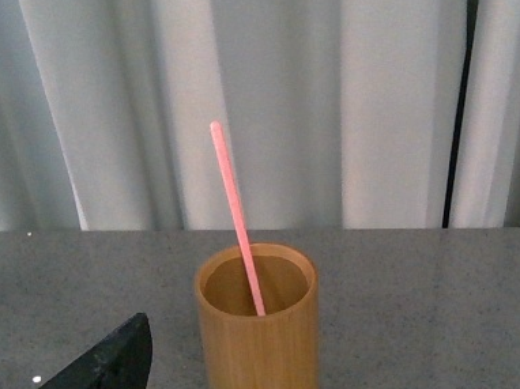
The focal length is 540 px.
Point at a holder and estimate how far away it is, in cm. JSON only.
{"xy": [257, 378], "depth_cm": 34.8}
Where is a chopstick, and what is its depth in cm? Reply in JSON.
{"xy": [234, 215], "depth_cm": 37.9}
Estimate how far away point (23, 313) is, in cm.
52.1
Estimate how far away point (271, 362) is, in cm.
34.2
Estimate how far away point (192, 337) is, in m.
0.49
